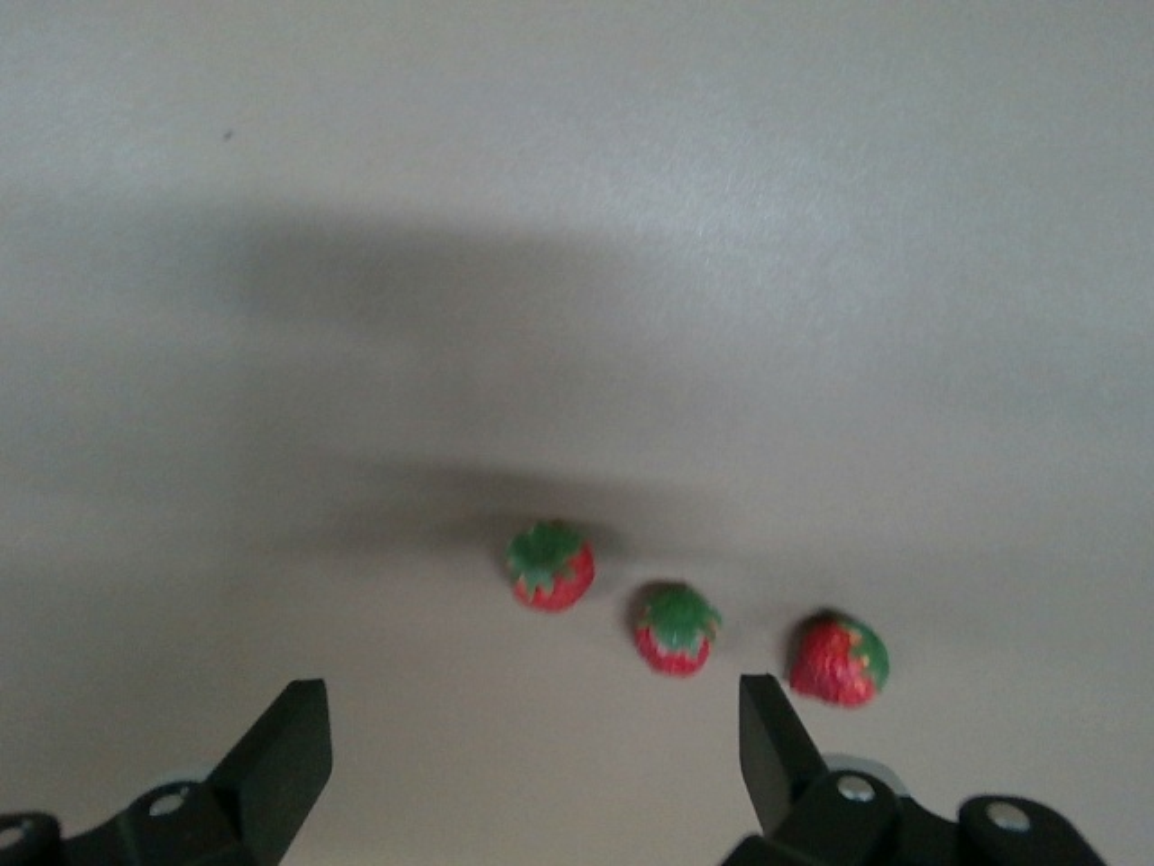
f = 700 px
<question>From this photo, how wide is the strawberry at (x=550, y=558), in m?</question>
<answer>0.029 meters</answer>
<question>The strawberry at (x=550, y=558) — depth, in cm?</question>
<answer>24.6 centimeters</answer>
